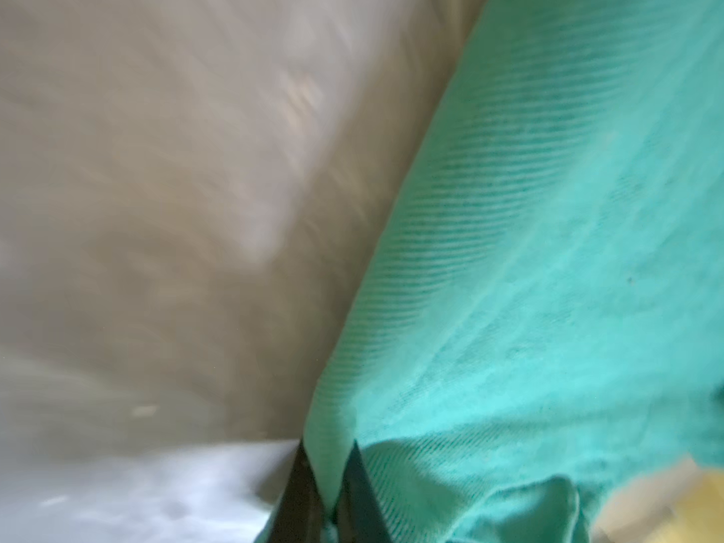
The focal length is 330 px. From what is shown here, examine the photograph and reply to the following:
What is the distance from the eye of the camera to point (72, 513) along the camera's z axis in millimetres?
72

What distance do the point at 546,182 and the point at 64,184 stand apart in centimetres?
8.8

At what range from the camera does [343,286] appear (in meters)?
0.080

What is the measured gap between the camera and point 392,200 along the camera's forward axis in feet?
0.240

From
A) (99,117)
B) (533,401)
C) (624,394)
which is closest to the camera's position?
(99,117)

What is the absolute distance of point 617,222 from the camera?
9.3cm

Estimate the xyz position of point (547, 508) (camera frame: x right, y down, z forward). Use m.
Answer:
(0.088, 0.107, 0.175)

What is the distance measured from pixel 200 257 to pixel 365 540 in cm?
5.6

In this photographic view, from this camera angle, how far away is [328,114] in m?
0.061

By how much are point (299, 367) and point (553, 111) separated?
76 mm

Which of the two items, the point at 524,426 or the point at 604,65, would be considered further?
the point at 524,426

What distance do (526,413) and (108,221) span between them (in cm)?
13.6

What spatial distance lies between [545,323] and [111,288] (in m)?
0.108

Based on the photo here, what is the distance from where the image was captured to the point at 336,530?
66 millimetres

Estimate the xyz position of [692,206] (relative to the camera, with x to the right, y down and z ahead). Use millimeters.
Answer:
(92, -17, 106)

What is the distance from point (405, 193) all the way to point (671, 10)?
55 mm

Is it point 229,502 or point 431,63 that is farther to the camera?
point 229,502

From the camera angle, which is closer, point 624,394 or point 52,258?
point 52,258

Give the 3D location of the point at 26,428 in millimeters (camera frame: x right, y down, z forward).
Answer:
(-67, 29, 59)

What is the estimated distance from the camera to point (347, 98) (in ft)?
0.200

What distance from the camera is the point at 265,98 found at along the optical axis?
0.055 meters

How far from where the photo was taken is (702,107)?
0.086 meters

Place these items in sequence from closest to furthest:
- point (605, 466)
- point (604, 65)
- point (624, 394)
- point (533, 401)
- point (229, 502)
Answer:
1. point (604, 65)
2. point (229, 502)
3. point (533, 401)
4. point (624, 394)
5. point (605, 466)
